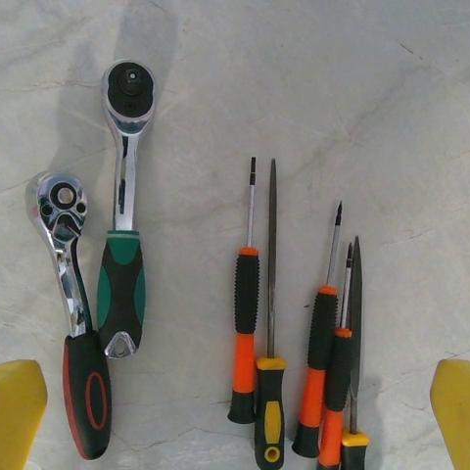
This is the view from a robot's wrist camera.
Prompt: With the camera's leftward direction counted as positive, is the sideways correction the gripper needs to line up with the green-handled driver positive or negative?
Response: positive

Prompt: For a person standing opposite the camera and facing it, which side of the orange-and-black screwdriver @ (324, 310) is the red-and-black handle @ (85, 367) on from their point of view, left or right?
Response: right

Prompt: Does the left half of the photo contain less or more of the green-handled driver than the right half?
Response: more

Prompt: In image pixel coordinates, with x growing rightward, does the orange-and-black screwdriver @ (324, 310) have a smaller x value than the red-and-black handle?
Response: no

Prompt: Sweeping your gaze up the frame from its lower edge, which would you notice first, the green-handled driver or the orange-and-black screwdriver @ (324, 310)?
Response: the orange-and-black screwdriver

